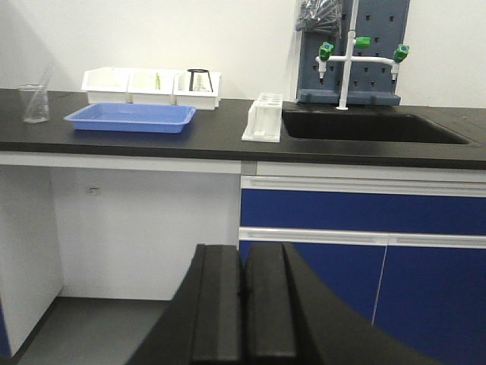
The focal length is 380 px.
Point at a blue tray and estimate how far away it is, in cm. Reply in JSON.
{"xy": [100, 113], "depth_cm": 118.6}
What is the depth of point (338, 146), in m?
0.95
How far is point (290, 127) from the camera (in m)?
1.39
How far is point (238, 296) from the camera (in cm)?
8.9
